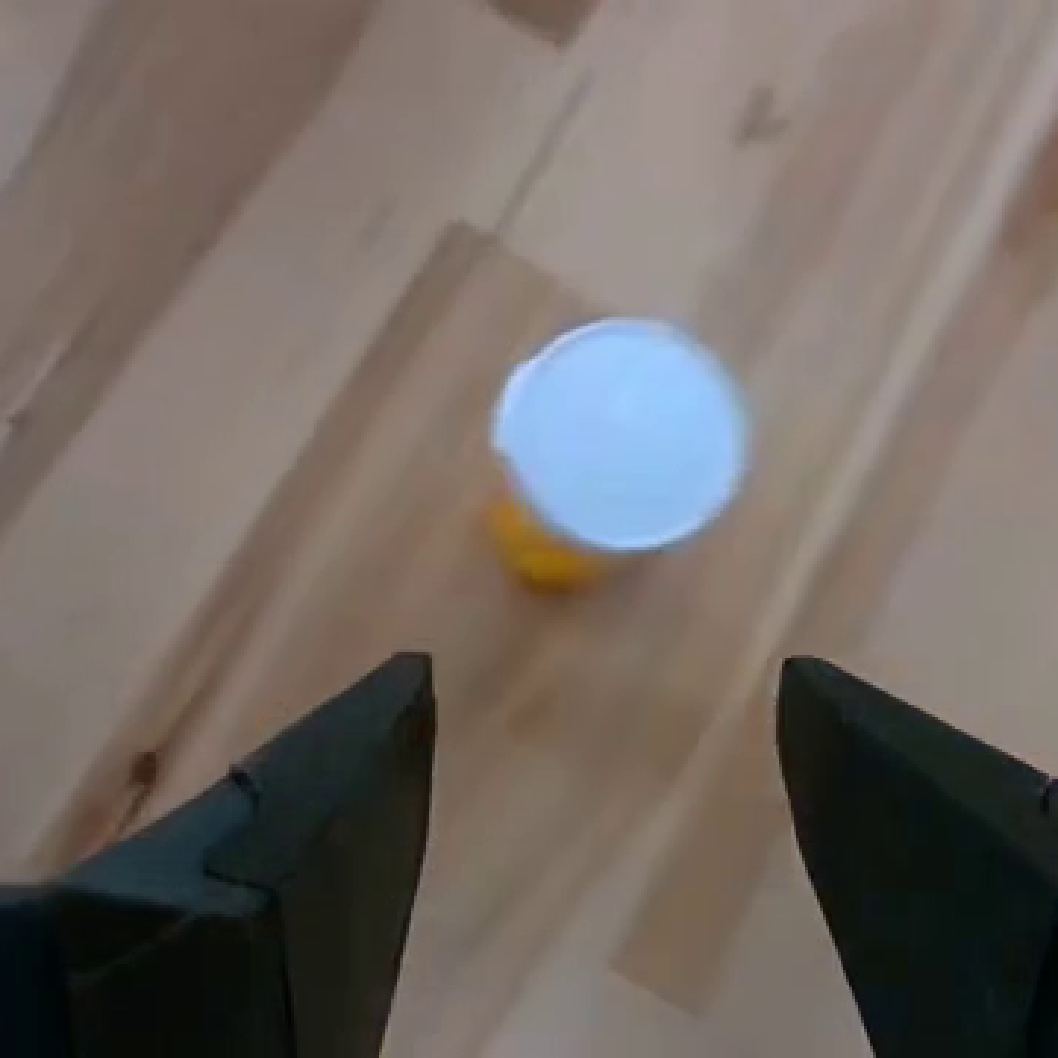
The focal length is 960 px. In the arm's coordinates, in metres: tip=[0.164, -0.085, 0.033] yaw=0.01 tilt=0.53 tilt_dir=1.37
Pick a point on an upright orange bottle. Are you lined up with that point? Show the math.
Upright orange bottle: pixel (606, 454)
Where the gripper would land: (558, 702)
Error right in the picture ≈ -0.002 m
Error up in the picture ≈ 0.029 m
Picture right, in the arm's axes = (cos(yaw), sin(yaw)) = (cos(0.01), sin(0.01)) = (1.000, 0.010)
Picture up, in the arm's axes = (-sin(yaw), cos(yaw)) = (-0.010, 1.000)
Move = error right × picture right + error up × picture up = -0.002 × (1.000, 0.010) + 0.029 × (-0.010, 1.000) = (-0.002, 0.029) m
New position = tip + move = (0.164, -0.085) + (-0.002, 0.029) = (0.162, -0.056) m
Length of the move = √((-0.002)² + 0.029²) = 0.029 m
Lined up (within 0.02 m)? 0.029 ≥ 0.02, so no
